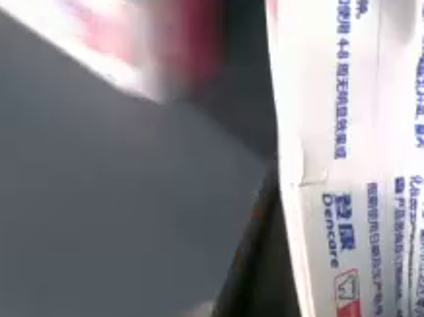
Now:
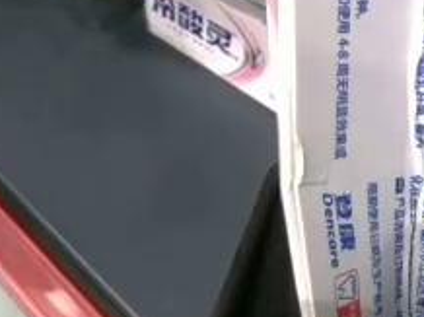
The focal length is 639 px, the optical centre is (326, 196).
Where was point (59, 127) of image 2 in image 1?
out of view
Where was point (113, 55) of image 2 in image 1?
out of view
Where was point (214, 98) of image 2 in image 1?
out of view
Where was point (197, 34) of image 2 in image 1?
out of view
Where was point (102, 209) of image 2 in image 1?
out of view
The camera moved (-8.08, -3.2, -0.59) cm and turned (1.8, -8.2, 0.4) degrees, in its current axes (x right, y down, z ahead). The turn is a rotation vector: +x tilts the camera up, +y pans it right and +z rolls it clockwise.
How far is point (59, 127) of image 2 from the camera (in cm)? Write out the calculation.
In image 1: out of view, so can't triangulate
Estimated depth: about 38.3 cm
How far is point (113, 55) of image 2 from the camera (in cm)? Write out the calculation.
In image 1: out of view, so can't triangulate
Estimated depth: about 41.7 cm
